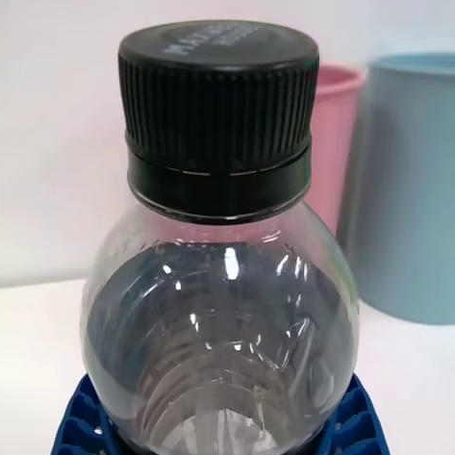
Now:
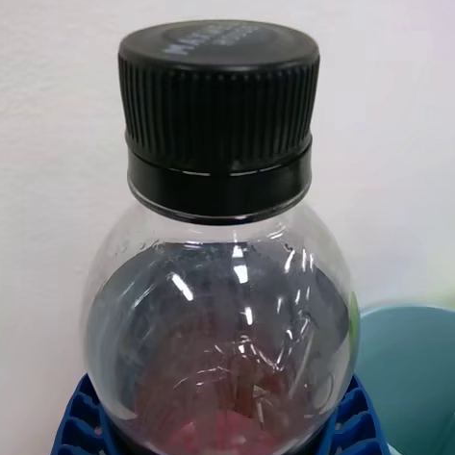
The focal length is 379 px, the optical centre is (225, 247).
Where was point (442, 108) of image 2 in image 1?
out of view
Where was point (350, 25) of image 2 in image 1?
out of view
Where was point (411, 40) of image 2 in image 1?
out of view
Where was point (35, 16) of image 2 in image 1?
out of view
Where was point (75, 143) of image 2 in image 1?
out of view
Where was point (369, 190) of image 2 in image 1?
out of view
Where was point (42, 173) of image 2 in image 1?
out of view
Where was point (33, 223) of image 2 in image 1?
out of view
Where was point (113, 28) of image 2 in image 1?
out of view
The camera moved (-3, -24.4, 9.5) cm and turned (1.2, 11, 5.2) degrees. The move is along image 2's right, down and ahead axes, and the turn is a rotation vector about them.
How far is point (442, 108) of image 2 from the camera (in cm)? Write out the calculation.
Same point in image 1: out of view, so can't triangulate
Depth ≈ 24.9 cm
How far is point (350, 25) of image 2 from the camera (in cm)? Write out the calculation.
Same point in image 1: out of view, so can't triangulate
Depth ≈ 20.2 cm
